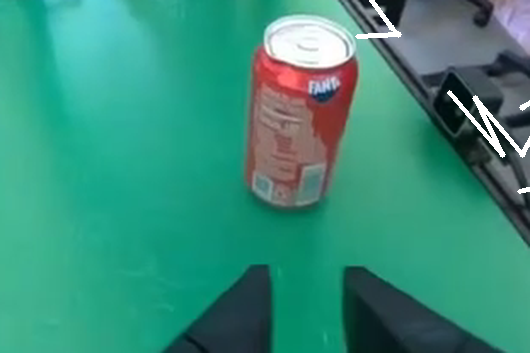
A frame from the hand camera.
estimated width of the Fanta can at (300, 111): 2.5 inches
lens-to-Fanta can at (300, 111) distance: 13.4 inches
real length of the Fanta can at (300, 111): 5.4 inches
